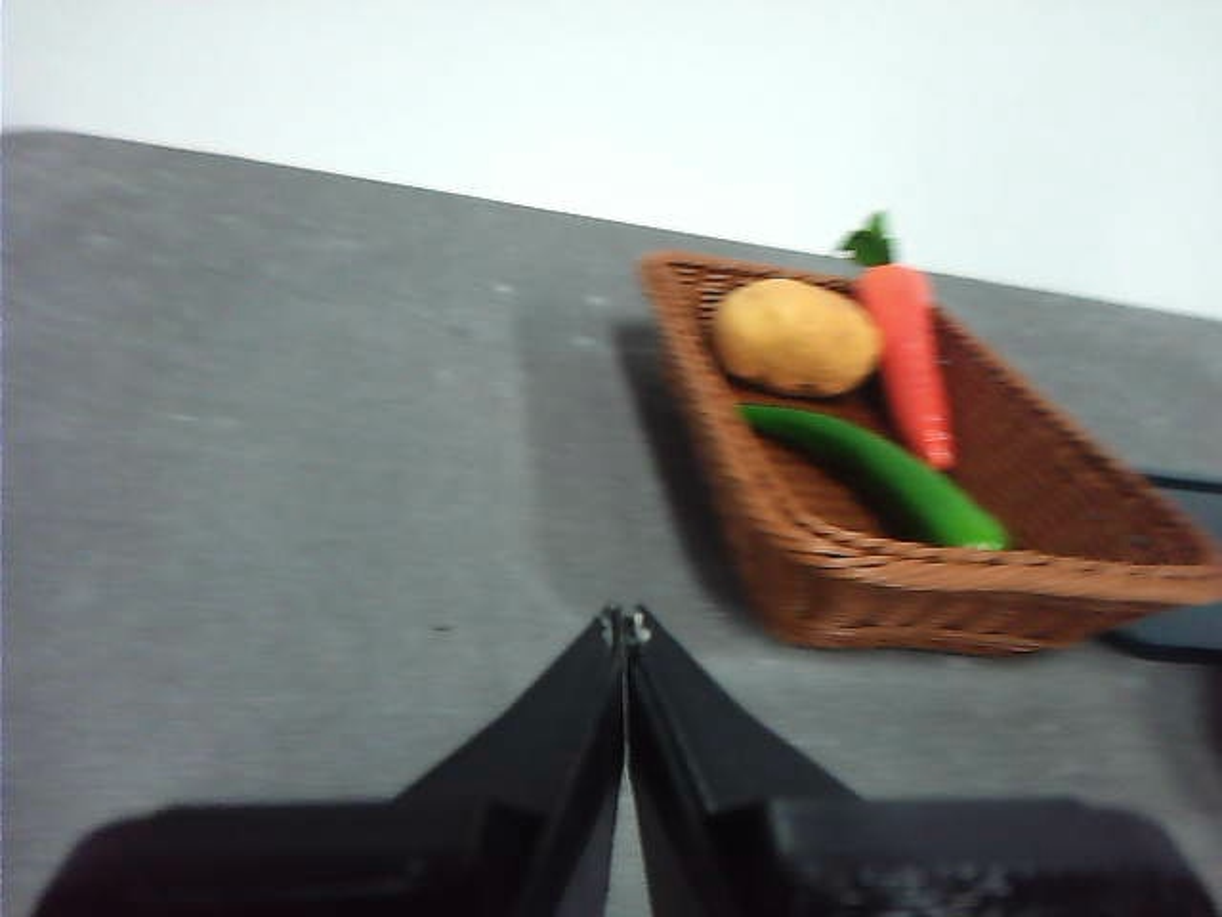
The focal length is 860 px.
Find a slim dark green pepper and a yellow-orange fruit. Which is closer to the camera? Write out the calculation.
Slim dark green pepper: pixel (879, 480), depth ≈ 38.5 cm
Yellow-orange fruit: pixel (797, 335), depth ≈ 45.7 cm
Compare the depths: 38.5 < 45.7
Closer: slim dark green pepper
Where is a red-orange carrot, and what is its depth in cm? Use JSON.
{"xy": [907, 352], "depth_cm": 47.2}
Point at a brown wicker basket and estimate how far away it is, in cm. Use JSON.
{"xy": [1070, 575], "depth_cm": 29.2}
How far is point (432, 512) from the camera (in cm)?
34.8
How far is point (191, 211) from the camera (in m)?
0.563
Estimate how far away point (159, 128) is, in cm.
66.0
